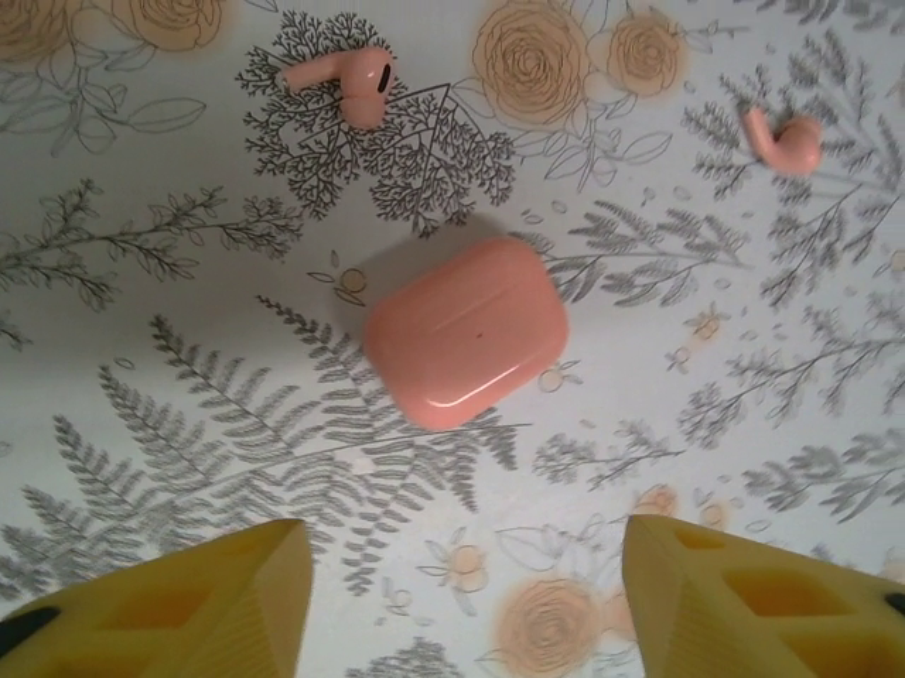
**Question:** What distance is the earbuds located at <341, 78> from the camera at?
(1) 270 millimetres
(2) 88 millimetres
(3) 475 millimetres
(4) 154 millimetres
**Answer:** 4

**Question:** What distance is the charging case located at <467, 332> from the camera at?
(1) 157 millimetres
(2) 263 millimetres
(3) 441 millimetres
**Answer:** 1

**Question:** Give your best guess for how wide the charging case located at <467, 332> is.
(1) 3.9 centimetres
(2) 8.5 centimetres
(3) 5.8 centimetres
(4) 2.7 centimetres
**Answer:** 3

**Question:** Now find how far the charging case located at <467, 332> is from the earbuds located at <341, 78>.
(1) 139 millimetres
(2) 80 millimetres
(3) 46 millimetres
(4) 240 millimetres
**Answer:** 2

